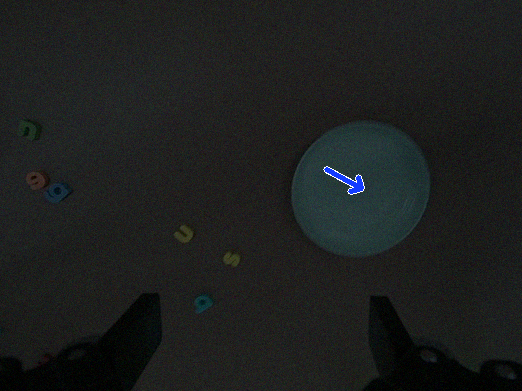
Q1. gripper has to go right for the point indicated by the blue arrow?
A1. Yes

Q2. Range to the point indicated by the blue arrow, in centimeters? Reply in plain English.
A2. The point indicated by the blue arrow sits about 52.6 centimeters away.

